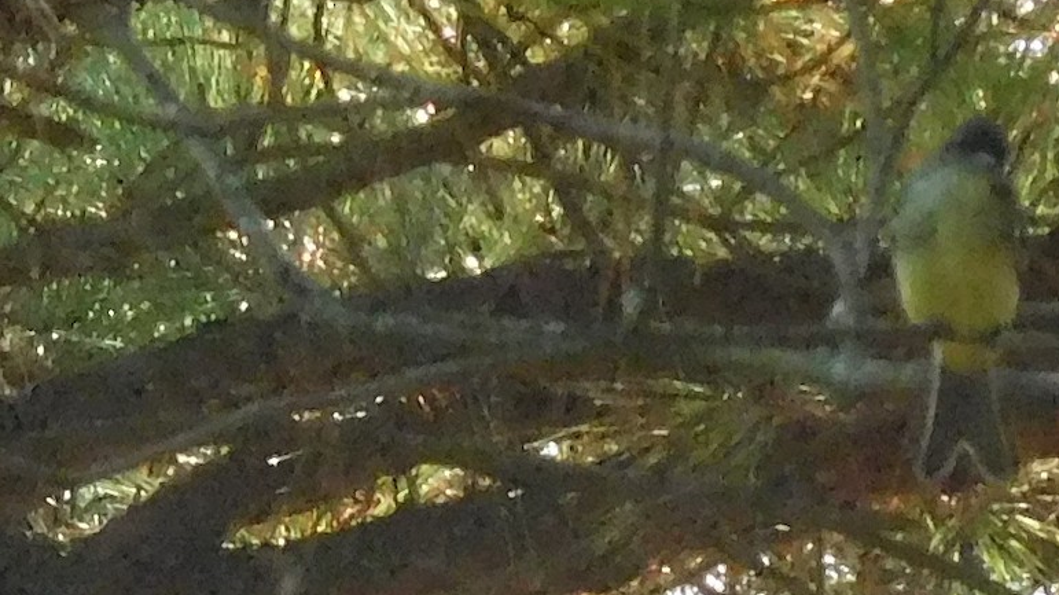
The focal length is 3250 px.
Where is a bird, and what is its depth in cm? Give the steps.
Position in the image: (962, 294)
Edge pixels: (958, 127), (958, 477)
Apparent size = 477 − 127 = 350 px
Real size ≈ 19.5 cm
Depth = focal length × real size ÷ apparent size = 3250 × 19.5 ÷ 350 = 181.1 cm
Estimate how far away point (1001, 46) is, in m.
1.781
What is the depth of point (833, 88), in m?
1.837
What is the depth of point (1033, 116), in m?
1.824
